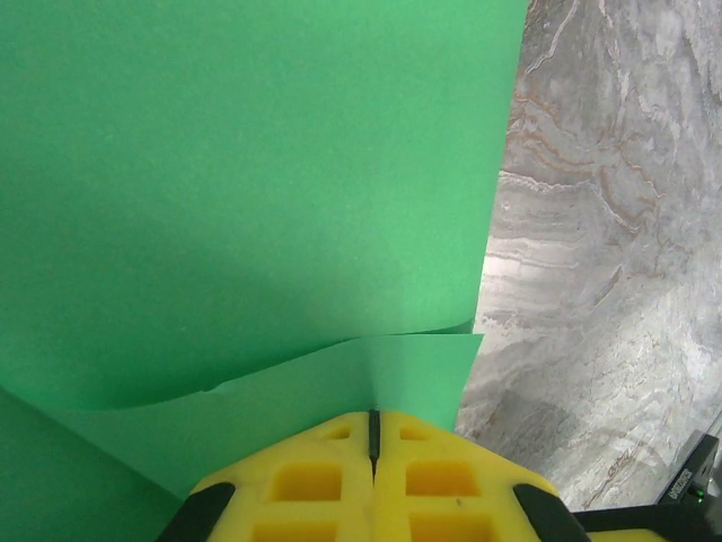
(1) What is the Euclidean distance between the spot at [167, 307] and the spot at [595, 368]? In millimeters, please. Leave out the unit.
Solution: 172
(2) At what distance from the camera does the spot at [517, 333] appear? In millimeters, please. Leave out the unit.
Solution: 130
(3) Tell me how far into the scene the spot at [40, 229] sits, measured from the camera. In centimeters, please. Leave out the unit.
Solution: 5.0
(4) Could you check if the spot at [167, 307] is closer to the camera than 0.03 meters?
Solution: no
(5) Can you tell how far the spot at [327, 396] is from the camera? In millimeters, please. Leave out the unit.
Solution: 84
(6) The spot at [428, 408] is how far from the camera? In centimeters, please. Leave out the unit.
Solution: 10.6
